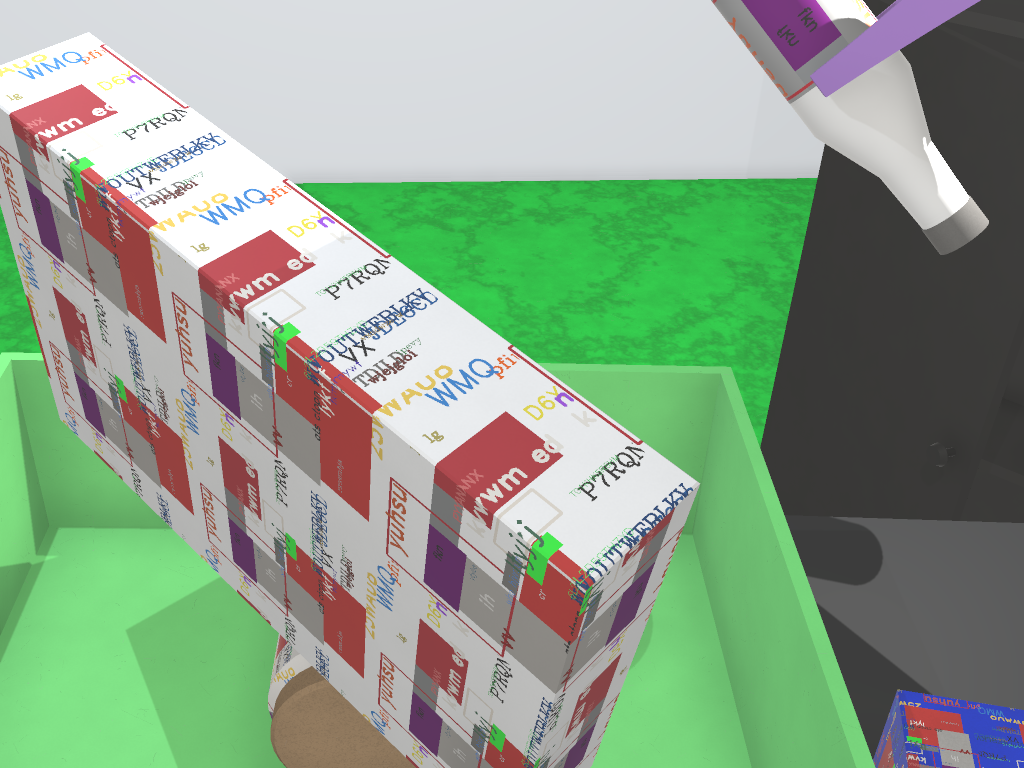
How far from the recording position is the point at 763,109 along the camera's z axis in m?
2.928

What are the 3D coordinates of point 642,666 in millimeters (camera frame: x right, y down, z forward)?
(70, 151, 612)

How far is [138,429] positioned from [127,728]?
0.170m

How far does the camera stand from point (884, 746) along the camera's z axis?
54.3 cm

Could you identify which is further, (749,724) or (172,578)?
(172,578)

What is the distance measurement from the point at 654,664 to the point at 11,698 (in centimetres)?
32.9

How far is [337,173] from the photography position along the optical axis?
287.0 cm

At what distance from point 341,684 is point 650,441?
10.16 inches

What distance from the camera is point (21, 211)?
1.474ft

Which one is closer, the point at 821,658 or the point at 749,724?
the point at 821,658

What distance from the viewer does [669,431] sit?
66.0 centimetres

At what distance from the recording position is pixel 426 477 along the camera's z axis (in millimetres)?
331

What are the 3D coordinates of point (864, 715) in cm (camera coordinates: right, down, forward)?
(18.3, 17.2, 59.5)

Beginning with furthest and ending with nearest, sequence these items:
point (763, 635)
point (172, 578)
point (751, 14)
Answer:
point (172, 578) > point (751, 14) > point (763, 635)

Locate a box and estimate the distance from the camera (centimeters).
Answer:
[331, 425], 35.6 centimeters

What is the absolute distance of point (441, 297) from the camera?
1.211ft

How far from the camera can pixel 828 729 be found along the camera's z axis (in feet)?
1.484

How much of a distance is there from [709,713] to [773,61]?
34.0 cm
